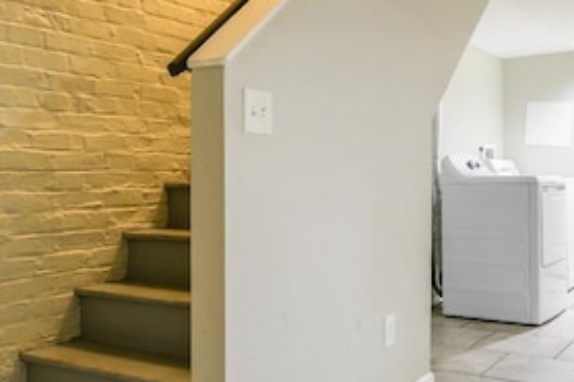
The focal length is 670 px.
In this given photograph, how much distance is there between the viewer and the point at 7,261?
2343 mm

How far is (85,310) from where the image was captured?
2596 mm

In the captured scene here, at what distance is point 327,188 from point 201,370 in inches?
30.6

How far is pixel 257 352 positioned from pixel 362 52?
3.85 ft

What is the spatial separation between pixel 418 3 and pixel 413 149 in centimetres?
64

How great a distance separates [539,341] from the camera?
4040 mm

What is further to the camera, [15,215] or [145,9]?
[145,9]

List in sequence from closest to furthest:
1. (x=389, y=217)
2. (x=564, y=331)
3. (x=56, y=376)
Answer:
(x=56, y=376)
(x=389, y=217)
(x=564, y=331)

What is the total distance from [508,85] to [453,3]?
12.2ft

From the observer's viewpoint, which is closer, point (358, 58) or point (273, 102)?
point (273, 102)

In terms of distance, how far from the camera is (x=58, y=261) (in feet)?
8.27

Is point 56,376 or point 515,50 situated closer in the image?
point 56,376

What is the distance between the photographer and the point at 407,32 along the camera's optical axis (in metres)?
2.78

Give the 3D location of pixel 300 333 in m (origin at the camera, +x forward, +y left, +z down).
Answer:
(2.27, -0.05, 0.47)

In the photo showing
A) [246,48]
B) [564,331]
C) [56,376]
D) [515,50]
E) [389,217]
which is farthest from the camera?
[515,50]

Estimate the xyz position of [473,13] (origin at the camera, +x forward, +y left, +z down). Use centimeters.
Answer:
(333, -95, -90)

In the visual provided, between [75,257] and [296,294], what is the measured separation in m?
0.89

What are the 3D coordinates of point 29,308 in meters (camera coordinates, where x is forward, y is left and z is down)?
(2.43, 0.90, 0.41)

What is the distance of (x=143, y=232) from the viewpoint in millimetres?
2751

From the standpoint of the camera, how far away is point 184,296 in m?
2.40

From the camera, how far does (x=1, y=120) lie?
230 centimetres

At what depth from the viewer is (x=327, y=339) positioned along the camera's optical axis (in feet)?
7.89

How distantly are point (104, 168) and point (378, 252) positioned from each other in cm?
115
